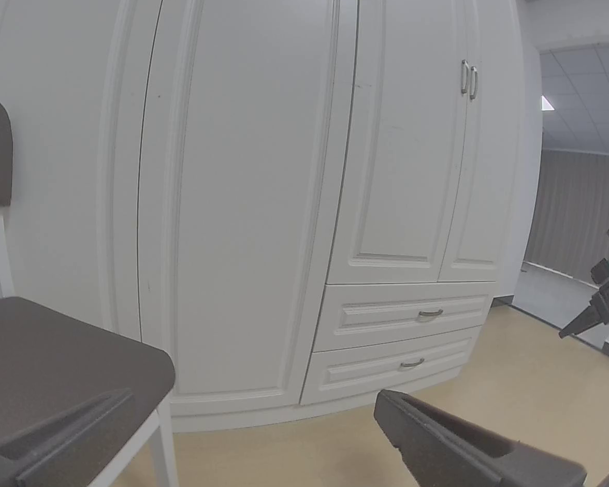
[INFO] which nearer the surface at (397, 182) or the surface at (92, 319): the surface at (92, 319)
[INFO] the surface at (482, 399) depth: 0.895 metres
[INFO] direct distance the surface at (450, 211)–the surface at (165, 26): 0.808 metres
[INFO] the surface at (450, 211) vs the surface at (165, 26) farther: the surface at (450, 211)
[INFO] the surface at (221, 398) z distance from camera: 0.575 metres
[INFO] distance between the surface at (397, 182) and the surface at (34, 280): 0.810 metres
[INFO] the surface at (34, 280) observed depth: 0.344 metres
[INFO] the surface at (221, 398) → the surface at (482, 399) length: 1.014 metres
